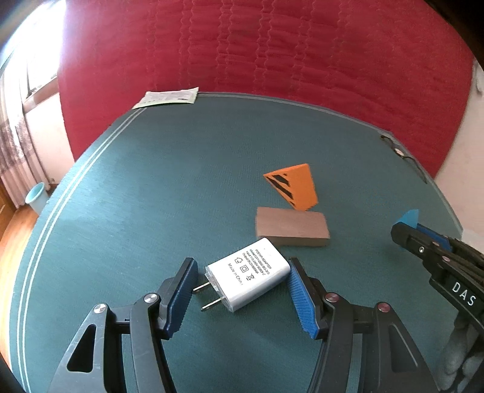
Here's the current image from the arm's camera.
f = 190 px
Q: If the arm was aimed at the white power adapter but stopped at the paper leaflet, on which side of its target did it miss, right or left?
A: left
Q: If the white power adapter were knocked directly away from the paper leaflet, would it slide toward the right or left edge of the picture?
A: right
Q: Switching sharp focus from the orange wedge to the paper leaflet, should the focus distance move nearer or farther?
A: farther
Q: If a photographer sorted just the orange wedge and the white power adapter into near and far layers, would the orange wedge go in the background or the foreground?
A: the background
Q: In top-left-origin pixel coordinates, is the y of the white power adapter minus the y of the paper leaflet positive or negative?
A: positive
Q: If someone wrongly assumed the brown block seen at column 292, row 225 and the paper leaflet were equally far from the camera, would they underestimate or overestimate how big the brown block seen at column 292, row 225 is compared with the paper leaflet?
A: overestimate
